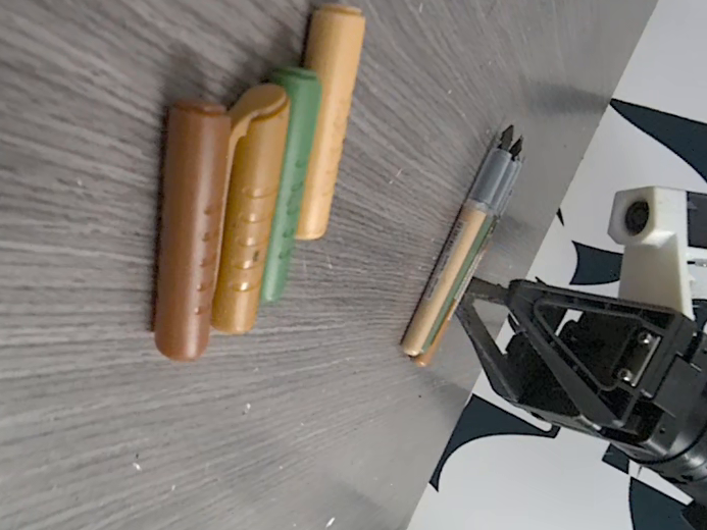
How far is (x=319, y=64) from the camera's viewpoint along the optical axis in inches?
6.67

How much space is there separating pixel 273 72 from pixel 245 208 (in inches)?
1.17

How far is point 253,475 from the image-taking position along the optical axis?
27.1cm

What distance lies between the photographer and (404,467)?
60.8 cm

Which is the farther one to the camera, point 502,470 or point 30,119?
point 502,470

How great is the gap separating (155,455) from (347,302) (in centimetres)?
11.9

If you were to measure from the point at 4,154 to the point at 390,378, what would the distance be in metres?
0.34

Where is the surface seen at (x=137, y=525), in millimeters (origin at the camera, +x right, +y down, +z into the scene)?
(-63, 72, 193)

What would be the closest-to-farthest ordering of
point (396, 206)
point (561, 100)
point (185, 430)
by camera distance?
point (185, 430) → point (396, 206) → point (561, 100)

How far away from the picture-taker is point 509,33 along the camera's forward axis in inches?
13.56

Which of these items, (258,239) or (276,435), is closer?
(258,239)

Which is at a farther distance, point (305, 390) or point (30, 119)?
point (305, 390)

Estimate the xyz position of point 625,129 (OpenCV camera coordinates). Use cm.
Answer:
(26.1, -13.1, 84.7)

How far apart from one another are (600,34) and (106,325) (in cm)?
50.2

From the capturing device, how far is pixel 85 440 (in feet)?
0.49

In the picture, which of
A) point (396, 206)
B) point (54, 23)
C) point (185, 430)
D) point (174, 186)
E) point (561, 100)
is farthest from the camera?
point (561, 100)

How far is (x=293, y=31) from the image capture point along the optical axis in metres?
0.17

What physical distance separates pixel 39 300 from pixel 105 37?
0.05m

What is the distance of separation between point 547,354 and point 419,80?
19.9cm

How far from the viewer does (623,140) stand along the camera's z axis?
2.780 ft

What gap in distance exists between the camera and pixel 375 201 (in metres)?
0.27

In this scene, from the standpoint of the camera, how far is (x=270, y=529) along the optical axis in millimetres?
324

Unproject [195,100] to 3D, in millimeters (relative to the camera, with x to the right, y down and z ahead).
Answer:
(-33, -32, 141)
